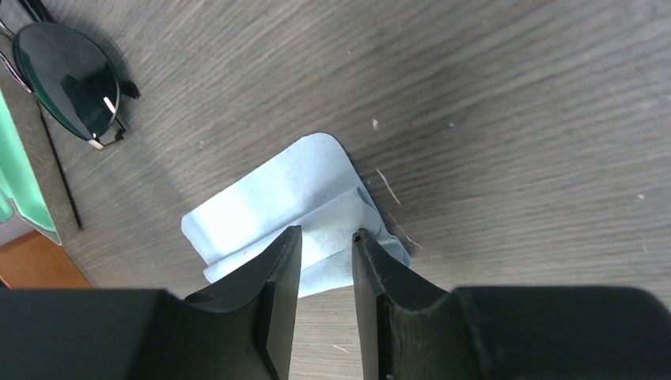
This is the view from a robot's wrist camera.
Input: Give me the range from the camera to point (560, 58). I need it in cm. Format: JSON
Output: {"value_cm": 9.0}
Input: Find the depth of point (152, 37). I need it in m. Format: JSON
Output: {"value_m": 0.152}
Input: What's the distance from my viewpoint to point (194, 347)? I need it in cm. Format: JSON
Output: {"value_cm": 4.3}
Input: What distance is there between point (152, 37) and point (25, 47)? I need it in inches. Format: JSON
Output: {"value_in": 2.8}
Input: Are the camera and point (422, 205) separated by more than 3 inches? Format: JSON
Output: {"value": true}
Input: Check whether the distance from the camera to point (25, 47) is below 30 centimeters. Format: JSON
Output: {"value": true}
